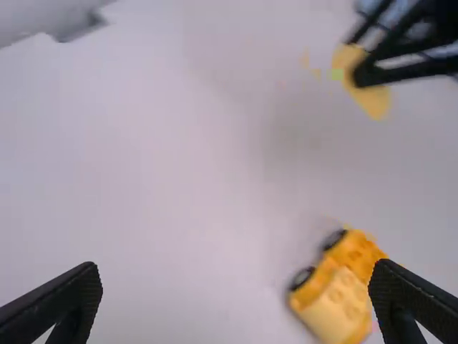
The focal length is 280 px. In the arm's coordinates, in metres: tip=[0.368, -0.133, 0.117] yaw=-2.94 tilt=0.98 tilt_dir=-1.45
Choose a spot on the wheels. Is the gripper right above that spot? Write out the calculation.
Wheels: pixel (303, 279)
Where the gripper would land: (214, 308)
Offset right in the image ≈ 0.072 m
Offset up in the image ≈ 0.022 m
Image right, in the arm's axes = (cos(yaw), sin(yaw)) = (cos(-2.94), sin(-2.94)) = (-0.980, -0.200)
Image up, in the arm's axes = (-sin(yaw), cos(yaw)) = (0.200, -0.980)
Move = offset right × image right + offset up × image up = 0.072 × (-0.980, -0.200) + 0.022 × (0.200, -0.980) = (-0.066, -0.036) m
Target = tip + move = (0.368, -0.133) + (-0.066, -0.036) = (0.302, -0.169) m
Distance to move = √((-0.066)² + (-0.036)²) = 0.075 m
Lined up (within 0.02 m)? 0.075 ≥ 0.02, so no
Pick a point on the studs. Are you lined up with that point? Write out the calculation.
Studs: pixel (350, 310)
Where the gripper would land: (214, 308)
Offset right in the image ≈ 0.097 m
Offset up in the image ≈ -0.004 m
Image right, in the arm's axes = (cos(yaw), sin(yaw)) = (cos(-2.94), sin(-2.94)) = (-0.980, -0.200)
Image up, in the arm's axes = (-sin(yaw), cos(yaw)) = (0.200, -0.980)
Move = offset right × image right + offset up × image up = 0.097 × (-0.980, -0.200) + (-0.004) × (0.200, -0.980) = (-0.096, -0.015) m
Target = tip + move = (0.368, -0.133) + (-0.096, -0.015) = (0.272, -0.148) m
Distance to move = √((-0.096)² + (-0.015)²) = 0.097 m
Lined up (within 0.02 m)? 0.097 ≥ 0.02, so no
